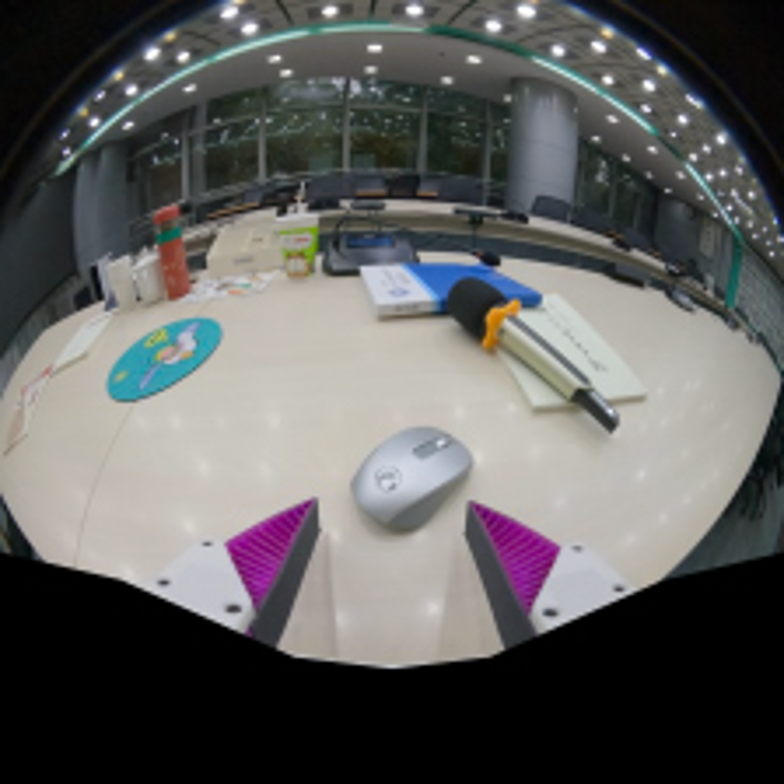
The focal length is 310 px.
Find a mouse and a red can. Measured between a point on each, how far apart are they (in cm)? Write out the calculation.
Mouse: at (404, 481), depth ≈ 19.9 cm
Red can: at (166, 218), depth ≈ 43.0 cm
Offset in the image plane ≈ 65.4 cm
Depth offset = 43.0 − 19.9 = 23.1 cm
Straight-line distance = √(offset in the image plane² + depth offset²) = √(65.4² + 23.1²) = 69.4 cm
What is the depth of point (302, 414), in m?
0.288
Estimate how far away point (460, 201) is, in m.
2.768
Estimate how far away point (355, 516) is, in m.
0.209
